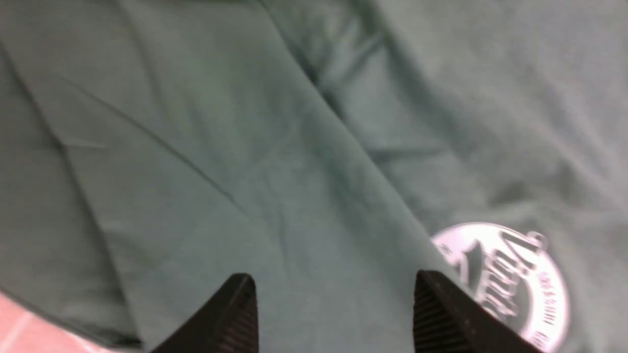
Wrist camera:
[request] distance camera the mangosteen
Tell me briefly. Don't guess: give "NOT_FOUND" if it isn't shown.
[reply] NOT_FOUND
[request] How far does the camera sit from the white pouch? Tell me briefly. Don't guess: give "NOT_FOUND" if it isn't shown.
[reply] NOT_FOUND
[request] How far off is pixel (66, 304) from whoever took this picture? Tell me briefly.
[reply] Looks like 26.8 centimeters.
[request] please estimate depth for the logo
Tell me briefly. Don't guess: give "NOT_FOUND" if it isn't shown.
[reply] It's 25.2 centimeters away.
